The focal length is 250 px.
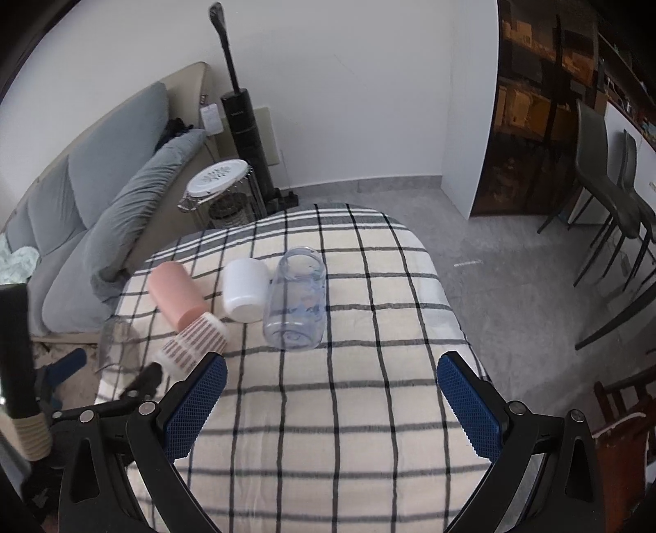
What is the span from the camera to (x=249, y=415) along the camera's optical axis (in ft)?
0.825

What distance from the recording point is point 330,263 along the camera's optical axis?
38.5 centimetres

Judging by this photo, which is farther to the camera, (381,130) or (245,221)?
(381,130)

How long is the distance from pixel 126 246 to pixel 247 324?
0.366 meters

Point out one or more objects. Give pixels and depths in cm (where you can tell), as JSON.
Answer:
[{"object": "grey fabric sofa", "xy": [94, 213]}, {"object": "tall black stick vacuum", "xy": [242, 123], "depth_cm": 79.2}]

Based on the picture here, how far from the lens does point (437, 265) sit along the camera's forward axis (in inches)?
39.22

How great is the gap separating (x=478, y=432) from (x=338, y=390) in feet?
0.708

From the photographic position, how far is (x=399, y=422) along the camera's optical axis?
9.11 inches

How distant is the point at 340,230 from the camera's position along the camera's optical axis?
43.0 cm

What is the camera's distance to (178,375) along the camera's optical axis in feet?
0.755

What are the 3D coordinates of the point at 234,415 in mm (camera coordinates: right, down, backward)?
(-111, 157, -252)

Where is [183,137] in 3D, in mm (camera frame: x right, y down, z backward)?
(-540, -538, -706)

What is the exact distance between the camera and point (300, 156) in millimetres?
1194

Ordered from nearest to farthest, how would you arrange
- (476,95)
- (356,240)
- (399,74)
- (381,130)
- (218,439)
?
(218,439) → (356,240) → (476,95) → (399,74) → (381,130)

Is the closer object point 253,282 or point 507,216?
point 253,282

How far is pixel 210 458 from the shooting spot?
0.216m

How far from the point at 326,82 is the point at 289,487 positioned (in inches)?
52.89

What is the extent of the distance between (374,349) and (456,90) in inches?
52.39
